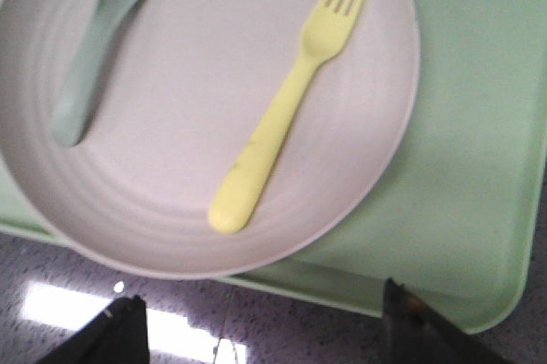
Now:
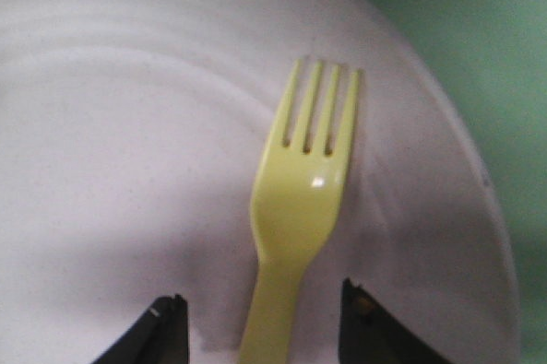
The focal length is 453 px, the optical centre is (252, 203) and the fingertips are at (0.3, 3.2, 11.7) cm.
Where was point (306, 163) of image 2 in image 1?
[335, 14]
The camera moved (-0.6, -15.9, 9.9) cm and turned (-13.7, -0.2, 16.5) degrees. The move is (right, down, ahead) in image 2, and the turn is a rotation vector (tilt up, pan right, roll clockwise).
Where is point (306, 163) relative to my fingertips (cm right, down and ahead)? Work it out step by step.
In image 1: (335, 14)
Lens distortion: small
Without the rotation = (335, 14) rotated by (13.7, 0.2, -16.5) degrees = (266, -149)
Parallax in y = -149 - 163 = -312 px
Pixels from centre = -149 - 203 = -352 px
Depth = (focal length × move down - pixels from centre × move ahead) / parallax = (453 × (-15.9) - (-352) × 9.9) / (-312) = (-7202.7 - (-3484.8)) / (-312) = -3717.9 / (-312) = 11.9 cm
Right of the camera = (x - centre x) × depth / focal length = (306 - 252) × 11.9 / 453 = 1.4 cm
Down from the camera = (y - centre y) × depth / focal length = (163 - 203) × 11.9 / 453 = -1.1 cm
Offset = (right, down, depth) - fingertips = (1.4, -1.1, 11.9) - (0.3, 3.2, 11.7) = (1.1, -4.3, 0.2) cm
Between the fingers? no
